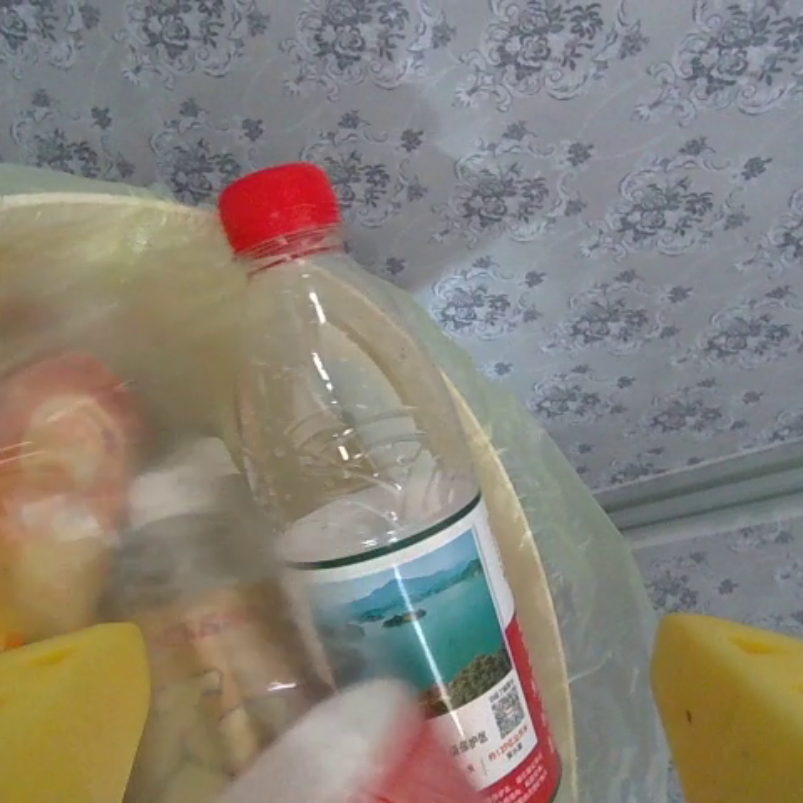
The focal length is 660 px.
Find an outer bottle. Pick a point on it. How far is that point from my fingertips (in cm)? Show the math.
Where the fingertips would meet: pixel (401, 649), depth ≈ 9.3 cm
Outer bottle: pixel (355, 450), depth ≈ 17.2 cm
Forward = object depth - fingertip depth = 17.2 - 9.3 = 7.9 cm
Right of the fingertips ≈ -1.1 cm
Down from the fingertips ≈ -2.3 cm
Total distance = sqrt(forward^2 + right^2 + down^2) = sqrt(7.9^2 + (-1.1)^2 + (-2.3)^2) = 8.3 cm
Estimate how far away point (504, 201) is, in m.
0.366
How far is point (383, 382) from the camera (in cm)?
17.8
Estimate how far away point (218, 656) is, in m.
0.179
